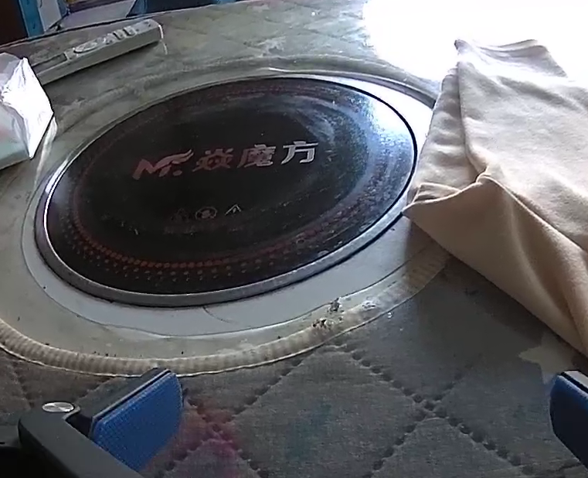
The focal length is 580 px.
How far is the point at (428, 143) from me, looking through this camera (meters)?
0.310 m.
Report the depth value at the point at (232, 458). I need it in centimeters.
18.5 cm.
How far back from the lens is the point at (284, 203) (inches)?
11.9 in.
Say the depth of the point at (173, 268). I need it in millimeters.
273 mm.
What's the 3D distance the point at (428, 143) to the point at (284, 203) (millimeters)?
86 mm.
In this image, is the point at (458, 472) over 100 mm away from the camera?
Yes.
